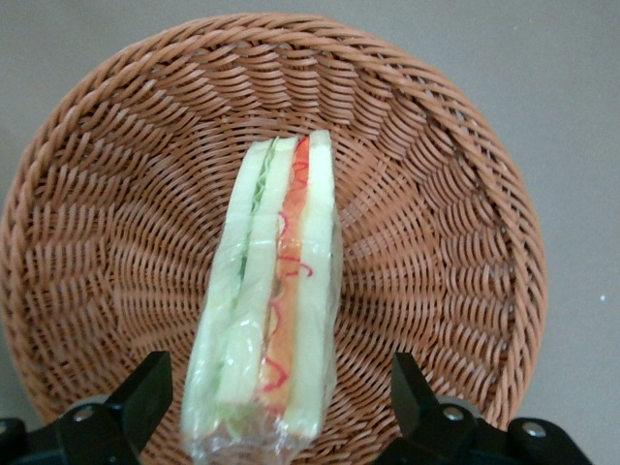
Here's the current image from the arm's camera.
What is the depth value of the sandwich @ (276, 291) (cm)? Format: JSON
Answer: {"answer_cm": 14.6}
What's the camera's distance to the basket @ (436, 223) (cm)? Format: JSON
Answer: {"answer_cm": 22.6}
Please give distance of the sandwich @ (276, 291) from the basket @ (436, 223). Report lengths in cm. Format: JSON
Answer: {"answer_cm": 12.3}
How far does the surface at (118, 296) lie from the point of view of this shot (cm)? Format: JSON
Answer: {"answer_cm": 24.7}
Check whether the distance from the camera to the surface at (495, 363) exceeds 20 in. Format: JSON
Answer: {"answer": false}
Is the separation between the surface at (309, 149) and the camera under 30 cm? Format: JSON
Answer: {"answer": true}
